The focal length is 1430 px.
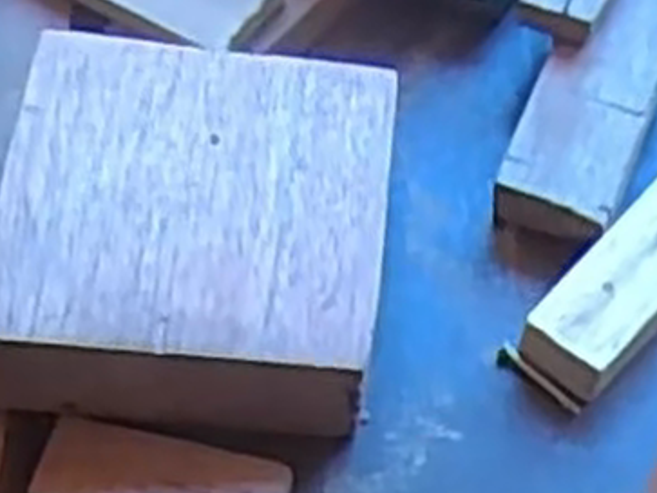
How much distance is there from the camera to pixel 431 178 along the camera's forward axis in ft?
1.25

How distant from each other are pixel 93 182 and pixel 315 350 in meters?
0.07

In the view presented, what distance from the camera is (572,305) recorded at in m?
0.34

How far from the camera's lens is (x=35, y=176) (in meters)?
0.33

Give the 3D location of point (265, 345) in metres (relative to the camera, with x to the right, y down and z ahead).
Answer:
(-0.014, 0.022, 0.312)

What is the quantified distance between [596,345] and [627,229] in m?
0.03

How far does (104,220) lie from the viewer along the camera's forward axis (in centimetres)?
32.6

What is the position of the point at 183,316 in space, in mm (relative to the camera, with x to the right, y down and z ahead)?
(-32, 15, 314)

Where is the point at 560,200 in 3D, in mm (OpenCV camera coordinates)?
(57, -11, 353)

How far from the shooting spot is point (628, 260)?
1.125ft

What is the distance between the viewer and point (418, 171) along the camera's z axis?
1.252ft

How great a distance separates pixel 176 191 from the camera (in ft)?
1.09

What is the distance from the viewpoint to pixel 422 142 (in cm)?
38.8

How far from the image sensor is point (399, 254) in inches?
14.34

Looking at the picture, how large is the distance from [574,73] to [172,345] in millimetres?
135
